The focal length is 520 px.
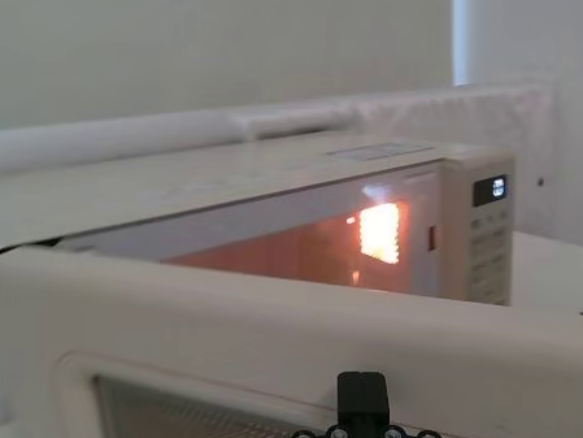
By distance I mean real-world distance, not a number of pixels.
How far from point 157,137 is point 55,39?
17.7 cm

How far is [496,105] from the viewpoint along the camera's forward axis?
0.926 metres

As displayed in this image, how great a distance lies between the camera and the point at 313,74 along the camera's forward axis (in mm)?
856

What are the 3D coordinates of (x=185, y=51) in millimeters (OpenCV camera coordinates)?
(-146, -231, 715)

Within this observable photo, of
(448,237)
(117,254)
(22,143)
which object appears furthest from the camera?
(22,143)

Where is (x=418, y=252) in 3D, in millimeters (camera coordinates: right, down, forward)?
(109, 29, 437)

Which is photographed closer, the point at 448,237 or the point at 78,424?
the point at 78,424

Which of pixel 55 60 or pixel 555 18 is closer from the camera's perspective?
pixel 55 60

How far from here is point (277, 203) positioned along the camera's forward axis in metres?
0.343

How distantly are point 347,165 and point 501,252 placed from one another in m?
0.188

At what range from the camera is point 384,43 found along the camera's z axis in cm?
94.6

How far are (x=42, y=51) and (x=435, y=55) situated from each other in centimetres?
74.6

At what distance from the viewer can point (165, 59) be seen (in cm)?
70.0

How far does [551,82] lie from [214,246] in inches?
36.41

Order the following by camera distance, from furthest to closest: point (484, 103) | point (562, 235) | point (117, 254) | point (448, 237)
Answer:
point (562, 235) > point (484, 103) > point (448, 237) > point (117, 254)

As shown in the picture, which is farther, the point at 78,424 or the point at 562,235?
the point at 562,235

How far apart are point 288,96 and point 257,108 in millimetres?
178

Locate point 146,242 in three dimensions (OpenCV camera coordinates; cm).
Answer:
(-8.2, 1.3, 29.9)

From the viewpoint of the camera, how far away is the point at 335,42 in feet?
2.867

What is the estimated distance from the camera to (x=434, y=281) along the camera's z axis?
17.75 inches

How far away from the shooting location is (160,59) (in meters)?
0.697

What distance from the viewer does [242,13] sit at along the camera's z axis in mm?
757

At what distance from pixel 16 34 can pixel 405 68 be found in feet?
2.212
